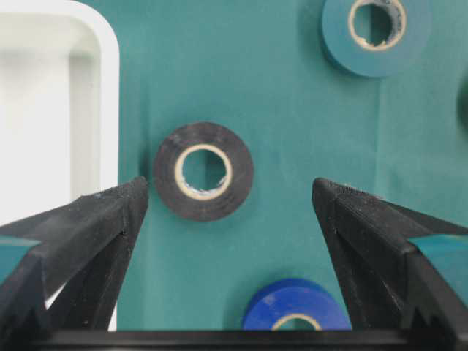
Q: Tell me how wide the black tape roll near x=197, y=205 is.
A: about 6.6cm
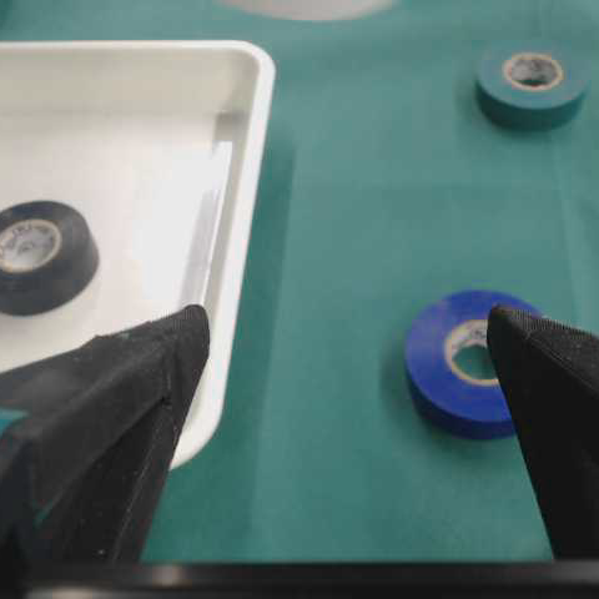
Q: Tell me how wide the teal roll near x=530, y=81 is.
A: about 6.9cm
